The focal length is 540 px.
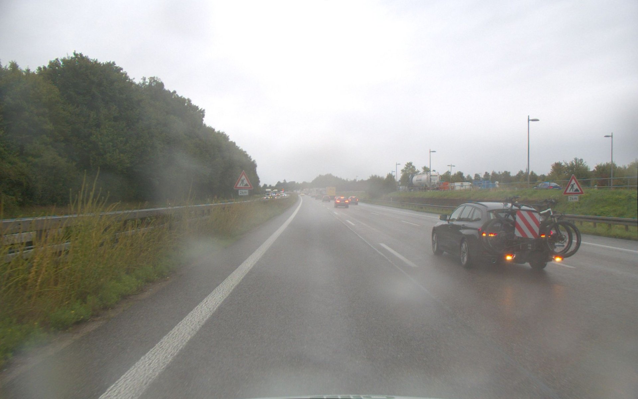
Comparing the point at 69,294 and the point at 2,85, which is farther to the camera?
the point at 2,85

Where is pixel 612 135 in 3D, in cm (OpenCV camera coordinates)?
(3088, -615, 5748)

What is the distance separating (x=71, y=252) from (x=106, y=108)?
70.5 m

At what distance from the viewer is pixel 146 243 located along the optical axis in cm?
1166

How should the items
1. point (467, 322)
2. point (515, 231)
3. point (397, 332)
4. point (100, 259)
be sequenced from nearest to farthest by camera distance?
point (397, 332), point (467, 322), point (100, 259), point (515, 231)

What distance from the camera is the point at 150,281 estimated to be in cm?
963

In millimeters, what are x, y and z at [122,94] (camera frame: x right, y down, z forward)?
(-28280, -13541, 75188)

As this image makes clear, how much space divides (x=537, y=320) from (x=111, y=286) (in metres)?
5.87

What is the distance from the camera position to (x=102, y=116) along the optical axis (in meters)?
68.9

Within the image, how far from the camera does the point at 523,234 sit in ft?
32.3

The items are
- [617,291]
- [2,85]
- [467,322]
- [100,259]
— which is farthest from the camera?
[2,85]

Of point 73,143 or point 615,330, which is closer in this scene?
point 615,330

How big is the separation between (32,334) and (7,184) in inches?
1873

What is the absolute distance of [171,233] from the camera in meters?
13.1

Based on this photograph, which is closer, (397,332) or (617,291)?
(397,332)

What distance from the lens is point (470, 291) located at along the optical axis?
9.01 meters

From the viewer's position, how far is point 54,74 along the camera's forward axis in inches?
2648

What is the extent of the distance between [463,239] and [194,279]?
5.18 m

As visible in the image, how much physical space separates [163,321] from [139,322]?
33 centimetres

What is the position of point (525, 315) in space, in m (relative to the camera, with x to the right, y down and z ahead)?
(2.71, 1.52, 7.21)

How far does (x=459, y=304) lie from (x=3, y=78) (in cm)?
6306

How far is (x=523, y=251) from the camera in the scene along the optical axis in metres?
9.87

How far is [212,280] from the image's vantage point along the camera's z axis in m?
9.67
